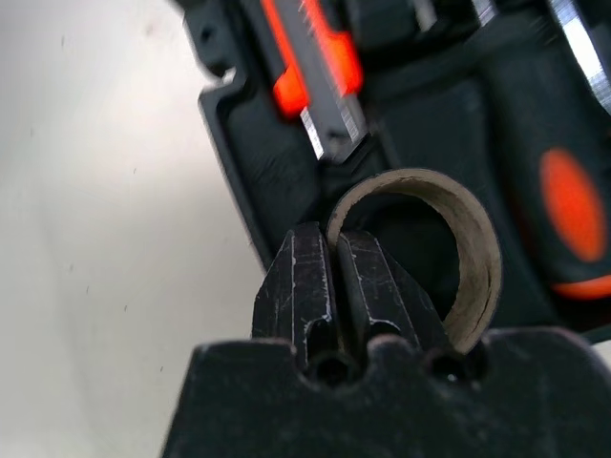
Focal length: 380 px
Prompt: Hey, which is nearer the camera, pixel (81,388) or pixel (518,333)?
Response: Pretty sure it's pixel (518,333).

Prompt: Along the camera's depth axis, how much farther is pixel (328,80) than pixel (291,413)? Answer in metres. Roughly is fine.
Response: Roughly 0.06 metres farther from the camera.

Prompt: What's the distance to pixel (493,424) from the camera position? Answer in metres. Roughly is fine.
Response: Estimated at 0.05 metres.

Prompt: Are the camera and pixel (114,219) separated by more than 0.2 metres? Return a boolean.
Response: False

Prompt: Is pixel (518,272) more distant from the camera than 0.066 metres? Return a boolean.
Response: True

